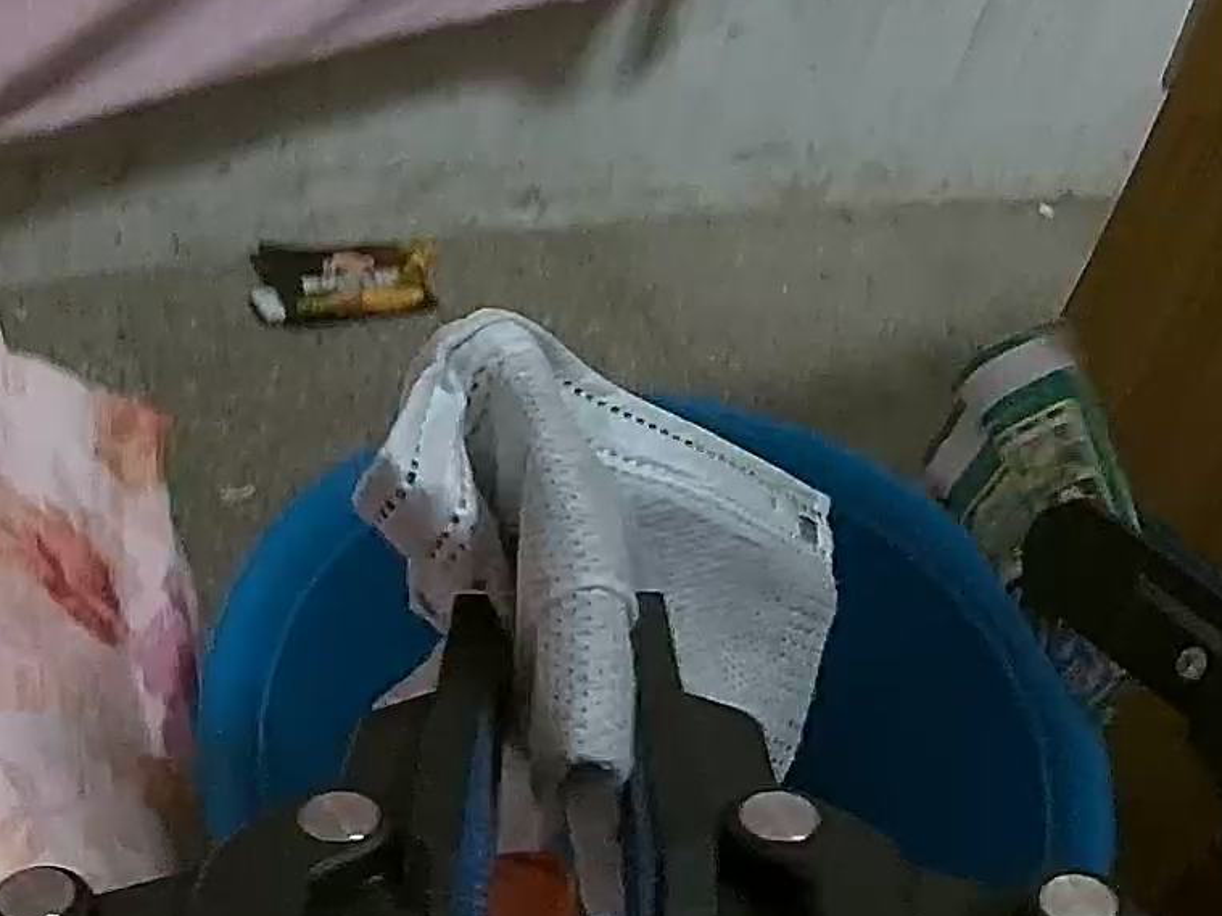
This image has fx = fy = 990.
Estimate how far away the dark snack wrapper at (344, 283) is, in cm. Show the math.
True size: about 22.6 cm
Endpoints: (250, 286), (433, 282)
Size in pixels = sqrt((433 - 250)^2 + (286 - 282)^2) = 183 px
Depth = focal length * true size / size in pixels = 990 * 22.6 / 183 = 122.3 cm
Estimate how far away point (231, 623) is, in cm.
28.1
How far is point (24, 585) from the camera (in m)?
0.243
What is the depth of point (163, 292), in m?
1.113
